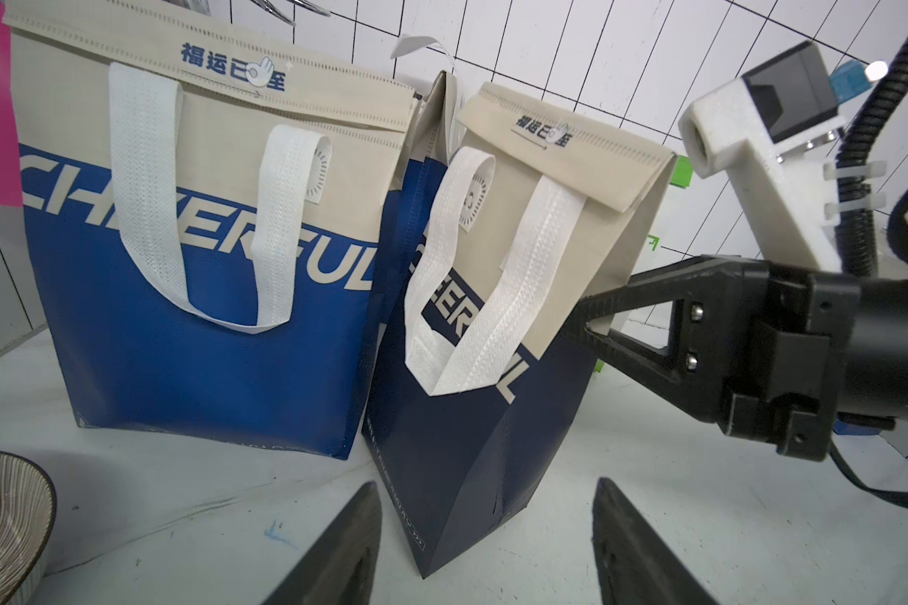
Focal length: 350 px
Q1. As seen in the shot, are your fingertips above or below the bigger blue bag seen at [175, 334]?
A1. Below.

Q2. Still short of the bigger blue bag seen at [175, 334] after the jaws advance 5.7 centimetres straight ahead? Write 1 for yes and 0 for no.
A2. 1

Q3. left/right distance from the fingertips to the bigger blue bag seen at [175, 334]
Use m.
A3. 0.16 metres left.

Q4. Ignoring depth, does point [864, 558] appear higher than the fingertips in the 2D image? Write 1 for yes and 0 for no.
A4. 0.

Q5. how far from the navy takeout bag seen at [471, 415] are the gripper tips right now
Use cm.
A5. 9 centimetres.

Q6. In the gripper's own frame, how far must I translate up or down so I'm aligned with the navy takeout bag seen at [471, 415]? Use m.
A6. 0.05 metres down.

